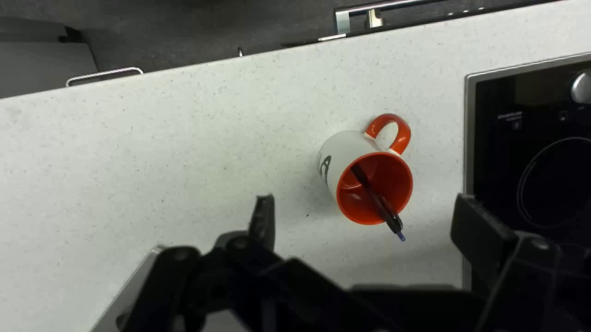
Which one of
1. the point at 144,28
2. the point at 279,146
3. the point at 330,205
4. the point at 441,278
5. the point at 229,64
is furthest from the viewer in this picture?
the point at 144,28

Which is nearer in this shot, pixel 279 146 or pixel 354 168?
pixel 354 168

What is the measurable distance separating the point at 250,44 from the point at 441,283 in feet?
3.395

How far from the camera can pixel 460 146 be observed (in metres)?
0.449

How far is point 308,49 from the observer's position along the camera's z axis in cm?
38.6

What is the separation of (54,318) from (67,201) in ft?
0.588

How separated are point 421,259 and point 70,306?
496mm

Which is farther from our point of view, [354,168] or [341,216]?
[341,216]

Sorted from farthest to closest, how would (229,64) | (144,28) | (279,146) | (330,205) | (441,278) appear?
1. (144,28)
2. (441,278)
3. (330,205)
4. (279,146)
5. (229,64)

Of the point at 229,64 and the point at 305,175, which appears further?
the point at 305,175

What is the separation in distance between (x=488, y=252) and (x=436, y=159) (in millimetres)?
342

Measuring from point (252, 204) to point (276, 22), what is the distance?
97.7cm

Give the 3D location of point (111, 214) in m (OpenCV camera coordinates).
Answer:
(-0.230, 0.058, 0.421)

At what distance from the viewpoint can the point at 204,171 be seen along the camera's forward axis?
0.420 m

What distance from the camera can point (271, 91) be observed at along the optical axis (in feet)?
1.301

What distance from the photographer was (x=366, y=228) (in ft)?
1.576

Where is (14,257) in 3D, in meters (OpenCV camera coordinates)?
(-0.352, 0.113, 0.422)

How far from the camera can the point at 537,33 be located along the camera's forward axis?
0.412 meters

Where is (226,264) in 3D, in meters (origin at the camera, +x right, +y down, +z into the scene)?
(-0.023, 0.032, 0.112)

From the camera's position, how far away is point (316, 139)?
0.425 m

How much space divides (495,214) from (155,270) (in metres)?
0.505

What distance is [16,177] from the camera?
1.280 ft

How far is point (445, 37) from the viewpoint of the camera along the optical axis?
40.0 centimetres
